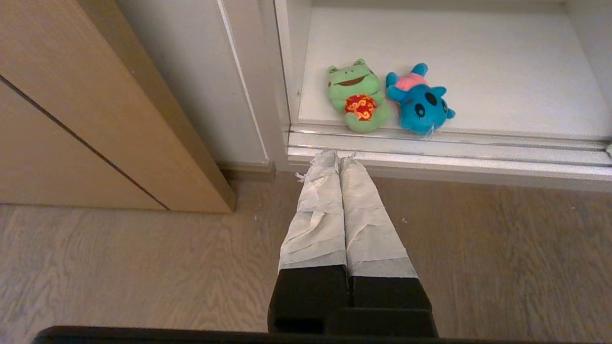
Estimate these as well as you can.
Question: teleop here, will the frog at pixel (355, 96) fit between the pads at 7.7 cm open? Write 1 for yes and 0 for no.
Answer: 0

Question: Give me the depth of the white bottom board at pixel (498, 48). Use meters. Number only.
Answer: 0.867

